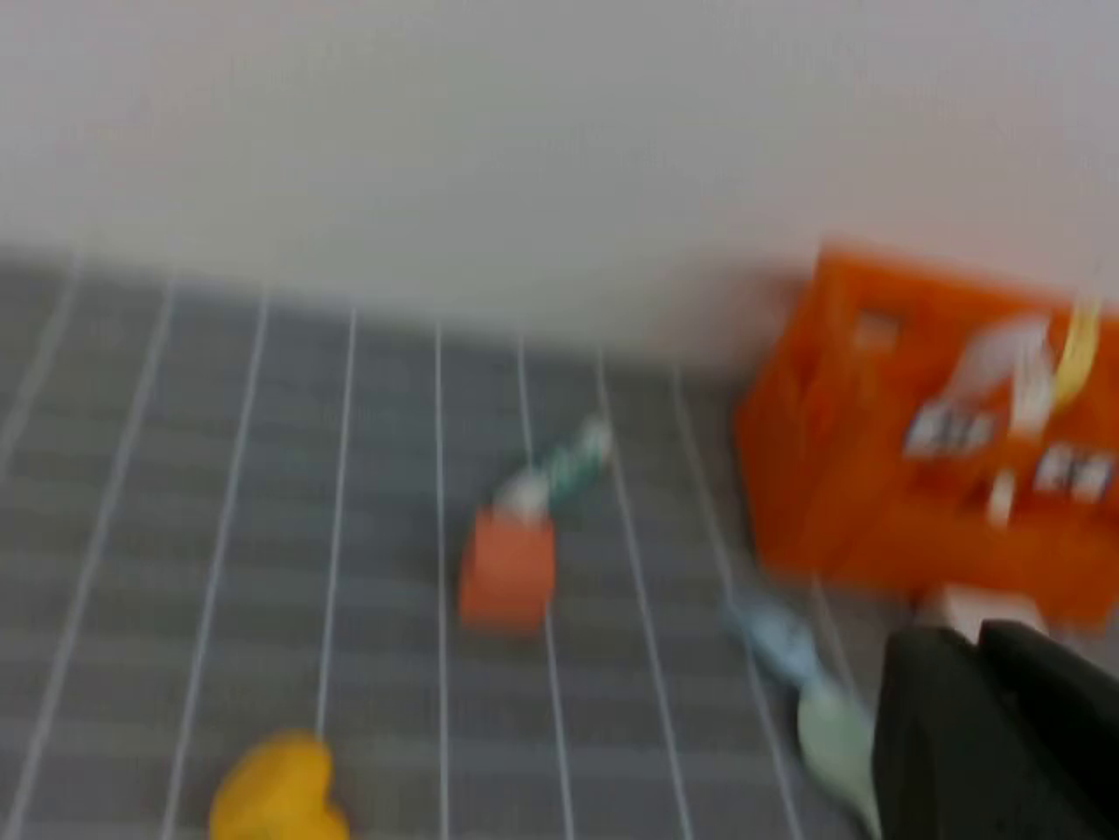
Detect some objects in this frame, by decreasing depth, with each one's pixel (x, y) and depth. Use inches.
white block: [964, 609]; 20.8 in
teal and white tube: [534, 492]; 20.5 in
orange box: [833, 492]; 19.8 in
light green spoon: [834, 732]; 19.0 in
orange box: [507, 566]; 18.0 in
yellow rubber duck: [280, 788]; 14.0 in

